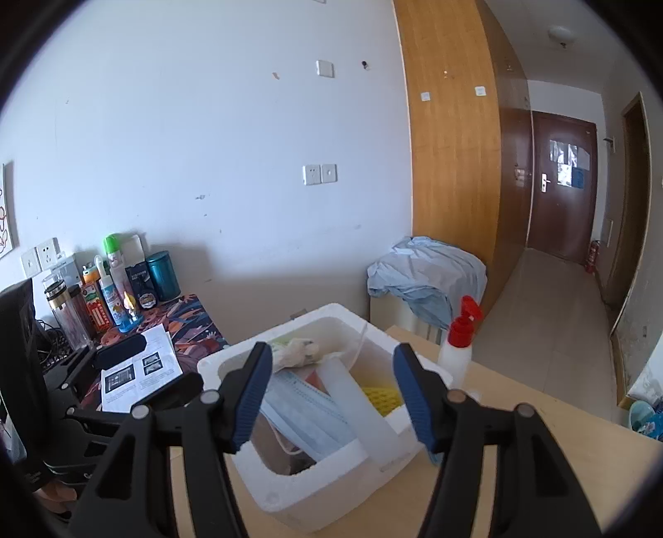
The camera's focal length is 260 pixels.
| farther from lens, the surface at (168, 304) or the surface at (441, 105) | surface at (441, 105) |
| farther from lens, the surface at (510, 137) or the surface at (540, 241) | surface at (540, 241) |
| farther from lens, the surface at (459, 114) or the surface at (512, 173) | surface at (512, 173) |
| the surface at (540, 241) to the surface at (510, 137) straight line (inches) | 96.8 |
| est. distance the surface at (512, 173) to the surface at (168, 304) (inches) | 80.6 |
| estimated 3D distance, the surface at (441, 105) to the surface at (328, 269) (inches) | 47.0 |
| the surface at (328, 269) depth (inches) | 49.4 |
